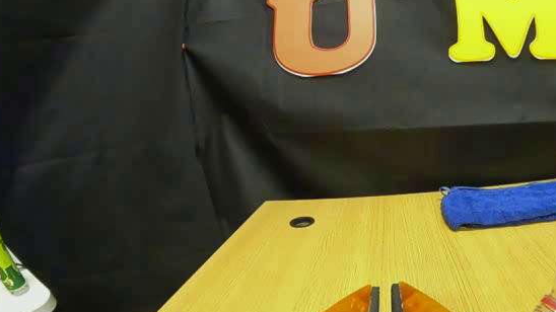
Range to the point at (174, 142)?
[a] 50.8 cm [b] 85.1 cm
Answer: b
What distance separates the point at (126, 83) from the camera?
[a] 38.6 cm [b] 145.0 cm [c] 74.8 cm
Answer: c
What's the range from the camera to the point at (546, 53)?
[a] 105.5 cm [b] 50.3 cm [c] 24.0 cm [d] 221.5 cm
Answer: b
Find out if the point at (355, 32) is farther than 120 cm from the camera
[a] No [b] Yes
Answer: a
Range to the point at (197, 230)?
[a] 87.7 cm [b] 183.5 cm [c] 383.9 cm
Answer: a
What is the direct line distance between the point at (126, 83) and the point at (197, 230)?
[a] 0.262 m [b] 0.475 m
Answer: b
